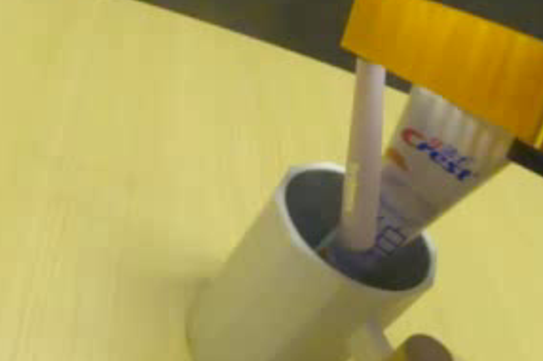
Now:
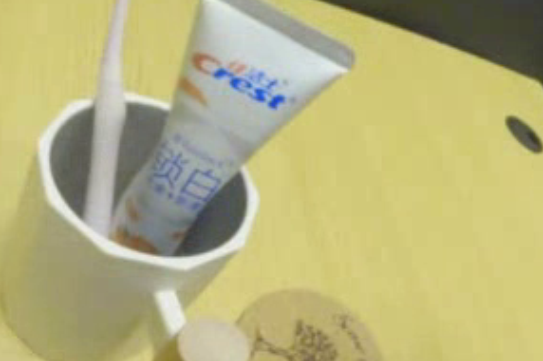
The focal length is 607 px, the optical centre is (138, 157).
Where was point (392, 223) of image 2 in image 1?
[493, 296]
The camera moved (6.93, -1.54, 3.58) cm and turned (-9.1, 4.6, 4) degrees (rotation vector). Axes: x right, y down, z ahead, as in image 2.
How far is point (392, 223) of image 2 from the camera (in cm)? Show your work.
Match in image 1: (493, 296)
Lens distortion: too large to triangulate
Depth ≈ 41.0 cm
